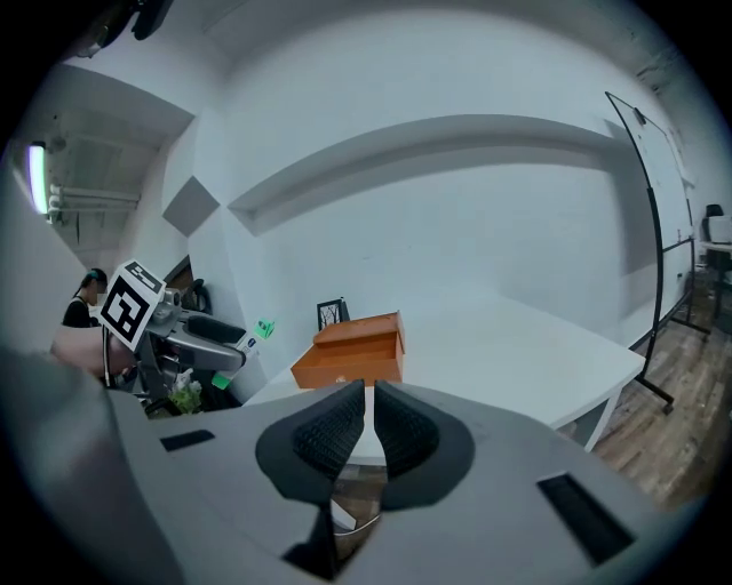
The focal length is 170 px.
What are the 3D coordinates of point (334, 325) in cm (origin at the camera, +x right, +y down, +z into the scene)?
(-11.7, 11.2, 60.5)

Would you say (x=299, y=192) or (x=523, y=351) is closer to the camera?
(x=523, y=351)

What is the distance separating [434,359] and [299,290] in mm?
724

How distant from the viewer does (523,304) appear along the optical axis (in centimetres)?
51.4

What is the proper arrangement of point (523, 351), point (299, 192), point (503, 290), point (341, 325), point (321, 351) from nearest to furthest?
1. point (523, 351)
2. point (321, 351)
3. point (341, 325)
4. point (503, 290)
5. point (299, 192)

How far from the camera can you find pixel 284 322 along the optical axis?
91.1 cm

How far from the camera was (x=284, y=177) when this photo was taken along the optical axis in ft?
2.223

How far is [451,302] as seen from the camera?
29.00 inches

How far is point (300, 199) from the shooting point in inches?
31.16

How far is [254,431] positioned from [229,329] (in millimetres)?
265

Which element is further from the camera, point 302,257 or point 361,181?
point 302,257

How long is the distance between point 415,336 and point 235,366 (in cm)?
47.9

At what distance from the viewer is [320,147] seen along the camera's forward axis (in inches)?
22.83

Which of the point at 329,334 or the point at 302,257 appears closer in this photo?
the point at 329,334

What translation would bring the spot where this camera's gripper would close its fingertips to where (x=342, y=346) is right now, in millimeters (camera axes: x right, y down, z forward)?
(-64, 100, 374)

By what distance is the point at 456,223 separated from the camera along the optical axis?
68.3 cm

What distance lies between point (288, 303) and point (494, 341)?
90.8 cm

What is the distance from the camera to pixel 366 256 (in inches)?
30.54

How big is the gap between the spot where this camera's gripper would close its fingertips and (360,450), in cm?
18.6

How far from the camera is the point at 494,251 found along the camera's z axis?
0.668 m

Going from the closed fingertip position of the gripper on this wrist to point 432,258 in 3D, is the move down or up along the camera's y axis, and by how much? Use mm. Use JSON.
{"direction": "up", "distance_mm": 207}

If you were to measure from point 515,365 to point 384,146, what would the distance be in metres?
0.909

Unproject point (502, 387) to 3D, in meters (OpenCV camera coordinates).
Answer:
(0.226, 0.158, 0.224)

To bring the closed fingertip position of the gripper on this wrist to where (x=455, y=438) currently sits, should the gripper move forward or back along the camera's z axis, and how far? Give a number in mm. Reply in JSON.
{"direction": "back", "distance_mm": 62}

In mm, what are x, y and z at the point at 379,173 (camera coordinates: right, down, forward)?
(55, -562, 708)

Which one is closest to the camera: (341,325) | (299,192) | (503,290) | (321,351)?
(321,351)

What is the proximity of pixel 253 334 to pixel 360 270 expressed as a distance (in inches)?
23.72
